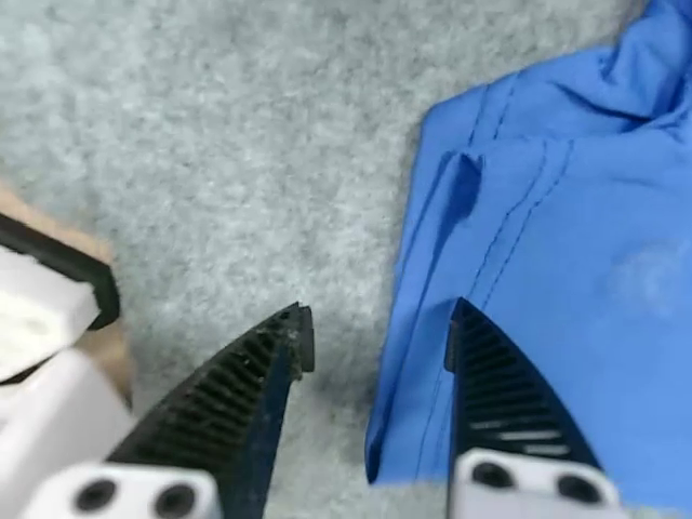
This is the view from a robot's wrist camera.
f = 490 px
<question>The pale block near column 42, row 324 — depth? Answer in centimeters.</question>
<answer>12.1cm or so.</answer>
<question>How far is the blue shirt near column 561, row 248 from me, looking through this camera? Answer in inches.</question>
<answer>Maybe 5.1in.</answer>
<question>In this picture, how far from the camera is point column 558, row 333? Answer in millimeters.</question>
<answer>About 141mm from the camera.</answer>
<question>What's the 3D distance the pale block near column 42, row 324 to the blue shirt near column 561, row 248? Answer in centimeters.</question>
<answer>approx 13.2cm</answer>
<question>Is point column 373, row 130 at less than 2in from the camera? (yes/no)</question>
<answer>no</answer>
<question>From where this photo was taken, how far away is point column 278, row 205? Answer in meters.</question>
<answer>Depth: 0.124m.</answer>
